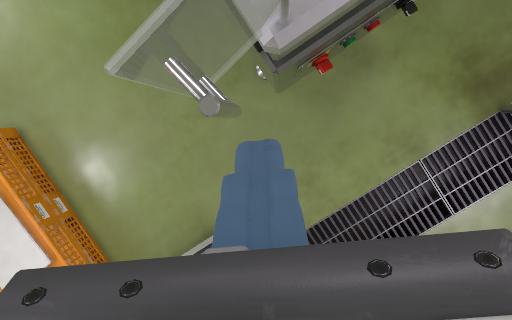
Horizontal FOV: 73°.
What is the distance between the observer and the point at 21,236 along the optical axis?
1.22m

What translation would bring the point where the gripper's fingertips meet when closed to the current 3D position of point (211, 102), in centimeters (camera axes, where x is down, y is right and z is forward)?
(-2.9, -2.5, 1.5)

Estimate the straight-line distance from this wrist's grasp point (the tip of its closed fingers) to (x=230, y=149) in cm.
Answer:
110.6

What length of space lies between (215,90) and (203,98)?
9.0 cm

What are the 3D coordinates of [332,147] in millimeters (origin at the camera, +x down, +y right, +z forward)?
(-45, 274, 1238)

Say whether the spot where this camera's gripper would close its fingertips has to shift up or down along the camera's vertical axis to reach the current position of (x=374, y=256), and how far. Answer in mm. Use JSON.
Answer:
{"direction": "down", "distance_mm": 20}

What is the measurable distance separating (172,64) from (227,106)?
3.9cm

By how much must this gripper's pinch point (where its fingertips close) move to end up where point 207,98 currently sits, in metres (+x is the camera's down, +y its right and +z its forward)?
(-0.031, -0.027, 0.015)

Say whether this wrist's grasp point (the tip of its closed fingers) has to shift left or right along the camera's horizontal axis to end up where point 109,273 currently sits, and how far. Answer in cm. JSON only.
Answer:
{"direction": "left", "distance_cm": 3.4}

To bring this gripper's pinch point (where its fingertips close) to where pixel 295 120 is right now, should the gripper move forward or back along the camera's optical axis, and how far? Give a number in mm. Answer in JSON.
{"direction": "forward", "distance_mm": 1073}

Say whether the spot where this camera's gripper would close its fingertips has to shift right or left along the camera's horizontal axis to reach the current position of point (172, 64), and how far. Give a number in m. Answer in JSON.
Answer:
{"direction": "left", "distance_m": 0.047}

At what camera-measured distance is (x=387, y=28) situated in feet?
3.87

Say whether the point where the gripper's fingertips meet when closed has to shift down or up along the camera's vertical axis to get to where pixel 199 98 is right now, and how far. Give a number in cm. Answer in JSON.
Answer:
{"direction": "up", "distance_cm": 3.3}

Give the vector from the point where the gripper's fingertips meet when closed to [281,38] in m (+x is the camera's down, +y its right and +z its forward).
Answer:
(-0.119, 0.023, 0.176)

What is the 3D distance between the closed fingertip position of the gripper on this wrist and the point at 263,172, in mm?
32

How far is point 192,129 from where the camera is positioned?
4.154ft

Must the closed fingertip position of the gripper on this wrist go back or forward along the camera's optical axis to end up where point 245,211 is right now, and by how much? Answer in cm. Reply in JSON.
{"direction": "back", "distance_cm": 5.3}

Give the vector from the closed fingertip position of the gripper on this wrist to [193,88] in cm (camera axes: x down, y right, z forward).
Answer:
(-3.8, -3.6, 2.3)

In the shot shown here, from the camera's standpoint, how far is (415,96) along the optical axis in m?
1.20
